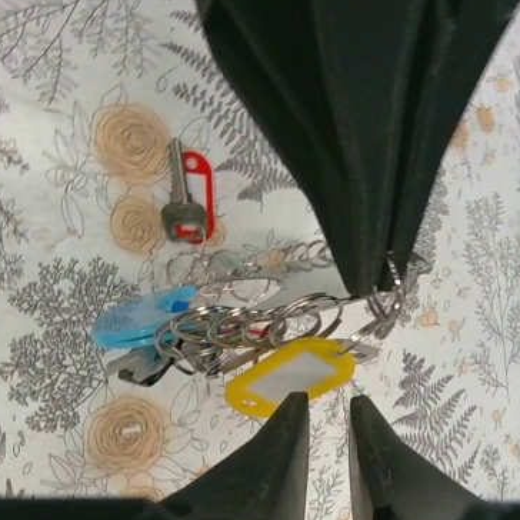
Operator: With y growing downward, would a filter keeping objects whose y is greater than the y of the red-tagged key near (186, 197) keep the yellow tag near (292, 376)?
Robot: yes
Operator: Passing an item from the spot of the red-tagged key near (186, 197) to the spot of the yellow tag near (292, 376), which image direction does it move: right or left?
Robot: right
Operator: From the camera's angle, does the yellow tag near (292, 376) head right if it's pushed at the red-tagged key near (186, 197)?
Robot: no
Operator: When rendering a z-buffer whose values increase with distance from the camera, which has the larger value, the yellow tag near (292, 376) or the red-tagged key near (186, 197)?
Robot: the red-tagged key
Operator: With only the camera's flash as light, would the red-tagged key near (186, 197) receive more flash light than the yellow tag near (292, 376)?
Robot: no
